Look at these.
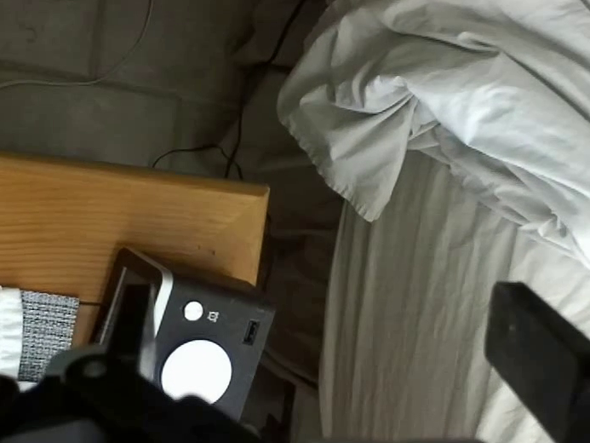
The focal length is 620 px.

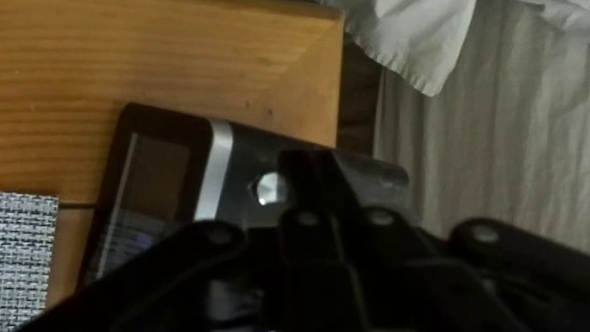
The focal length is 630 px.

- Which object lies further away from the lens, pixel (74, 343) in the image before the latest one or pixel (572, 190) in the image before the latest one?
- Pixel (572, 190) in the image before the latest one.
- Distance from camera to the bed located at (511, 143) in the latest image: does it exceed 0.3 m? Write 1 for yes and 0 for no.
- 1
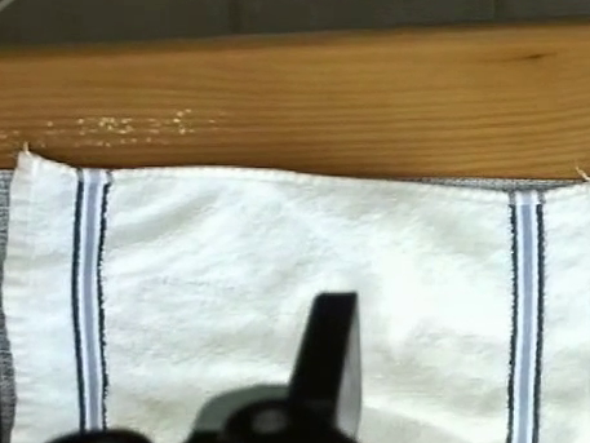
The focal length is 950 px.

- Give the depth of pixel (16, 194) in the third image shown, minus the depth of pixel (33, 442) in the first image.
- 0.416 m.
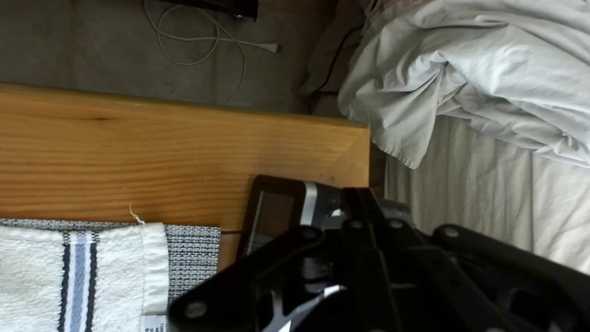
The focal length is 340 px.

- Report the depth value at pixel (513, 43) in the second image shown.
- Roughly 0.498 m.
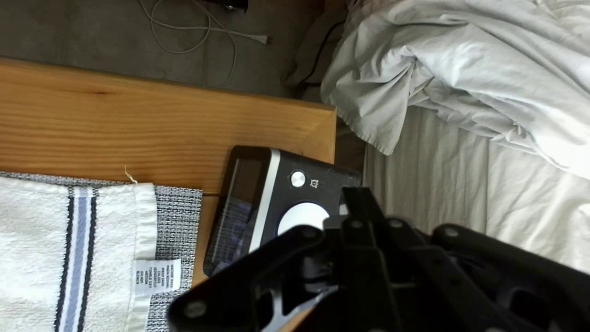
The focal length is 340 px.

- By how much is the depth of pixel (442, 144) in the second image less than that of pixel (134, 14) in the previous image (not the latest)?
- 0.222 m.
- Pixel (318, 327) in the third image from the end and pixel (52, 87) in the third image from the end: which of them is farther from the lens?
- Pixel (52, 87) in the third image from the end.
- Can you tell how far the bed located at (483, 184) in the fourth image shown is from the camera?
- Roughly 0.440 m.
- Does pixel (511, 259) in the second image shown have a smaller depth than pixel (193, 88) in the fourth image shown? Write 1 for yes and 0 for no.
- 1
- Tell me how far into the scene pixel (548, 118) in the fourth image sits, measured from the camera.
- Roughly 0.361 m.
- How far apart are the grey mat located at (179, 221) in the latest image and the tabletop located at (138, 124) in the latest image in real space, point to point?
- Roughly 0.078 m.
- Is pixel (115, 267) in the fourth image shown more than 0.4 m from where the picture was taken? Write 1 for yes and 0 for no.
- 0
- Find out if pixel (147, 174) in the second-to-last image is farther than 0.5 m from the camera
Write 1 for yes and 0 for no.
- 0
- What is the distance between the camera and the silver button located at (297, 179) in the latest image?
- Roughly 0.223 m.
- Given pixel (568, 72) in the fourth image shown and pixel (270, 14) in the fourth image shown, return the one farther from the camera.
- Pixel (270, 14) in the fourth image shown.
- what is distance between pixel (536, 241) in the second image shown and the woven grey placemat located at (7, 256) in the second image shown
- Roughly 0.173 m.
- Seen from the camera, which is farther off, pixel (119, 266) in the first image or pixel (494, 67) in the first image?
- Pixel (494, 67) in the first image.
